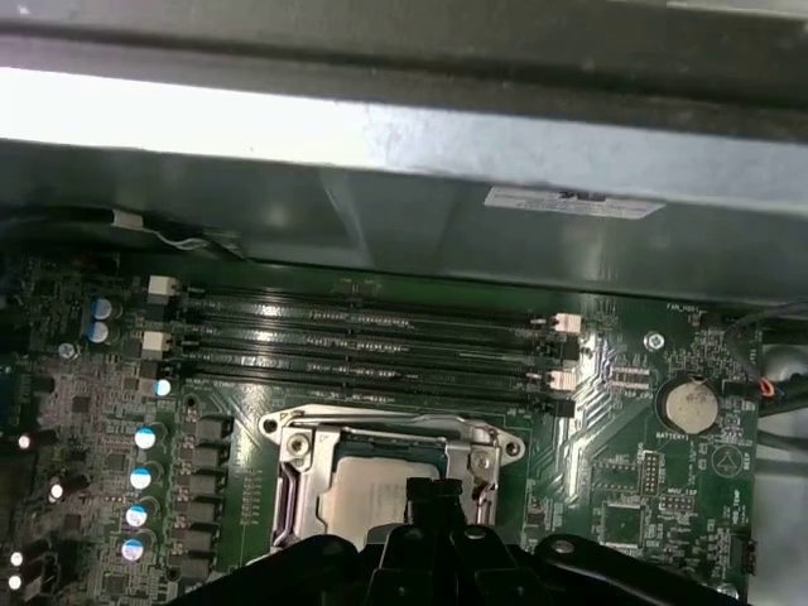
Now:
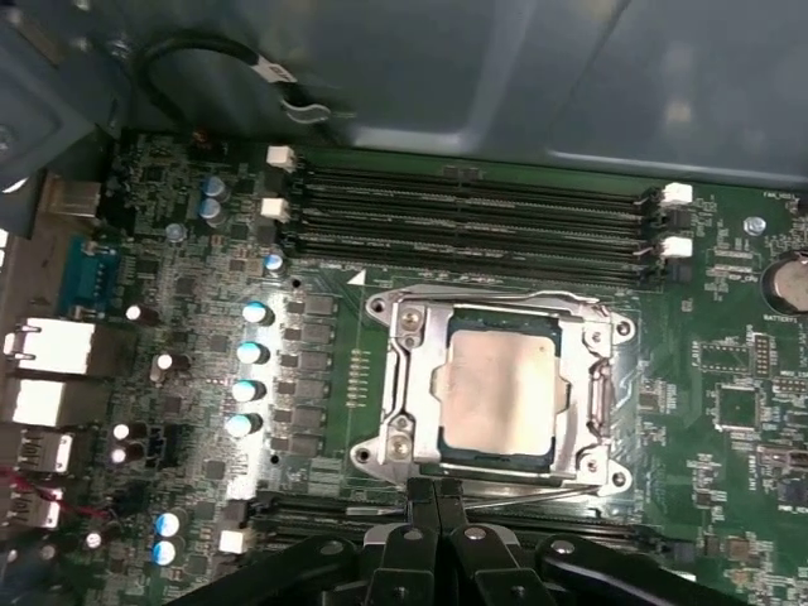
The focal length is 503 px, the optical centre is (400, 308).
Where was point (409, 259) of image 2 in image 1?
[301, 379]
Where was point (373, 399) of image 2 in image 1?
[265, 518]
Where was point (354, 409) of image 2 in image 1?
[247, 527]
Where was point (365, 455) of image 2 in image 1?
hidden
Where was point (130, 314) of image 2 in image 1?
[22, 443]
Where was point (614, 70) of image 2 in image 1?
[471, 244]
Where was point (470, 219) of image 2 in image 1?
[362, 338]
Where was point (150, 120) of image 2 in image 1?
[35, 238]
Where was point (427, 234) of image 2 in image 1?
[319, 353]
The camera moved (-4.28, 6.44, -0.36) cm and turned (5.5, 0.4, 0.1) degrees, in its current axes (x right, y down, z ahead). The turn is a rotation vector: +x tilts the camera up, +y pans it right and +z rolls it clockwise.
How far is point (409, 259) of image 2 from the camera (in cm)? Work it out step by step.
Match in image 1: (301, 379)
Lens distortion: small
Without the rotation = (301, 379) rotated by (-5.5, -0.4, -0.1) degrees = (296, 429)
Shift in y = 429 − 259 = 170 px
Pixels from centre = 429 − 308 = 121 px
Depth = (focal length × move down − pixels from centre × move ahead) / shift = (503 × 6.44 − 121 × (-0.36)) / 170 = (3239.32 − (-43.56)) / 170 = 3282.88 / 170 = 19.3 cm
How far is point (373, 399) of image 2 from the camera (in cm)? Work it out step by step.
Match in image 1: (265, 518)
Lens distortion: small
Without the rotation = (265, 518) rotated by (-5.5, -0.4, -0.1) degrees = (255, 578)
Shift in y = 578 − 399 = 179 px
Pixels from centre = 578 − 308 = 270 px
Depth = (focal length × move down − pixels from centre × move ahead) / shift = (503 × 6.44 − 270 × (-0.36)) / 179 = (3239.32 − (-97.2)) / 179 = 3336.52 / 179 = 18.6 cm
